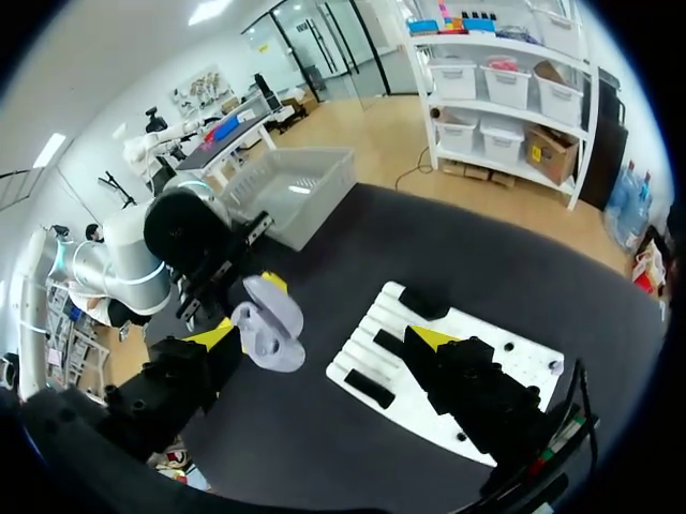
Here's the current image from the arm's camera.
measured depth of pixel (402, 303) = 27.1 centimetres
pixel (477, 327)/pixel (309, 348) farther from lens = pixel (309, 348)
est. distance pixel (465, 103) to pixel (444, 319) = 134.7 centimetres
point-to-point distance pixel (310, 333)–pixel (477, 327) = 23.6 centimetres
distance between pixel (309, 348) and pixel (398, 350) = 13.2 centimetres
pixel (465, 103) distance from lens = 94.5 centimetres
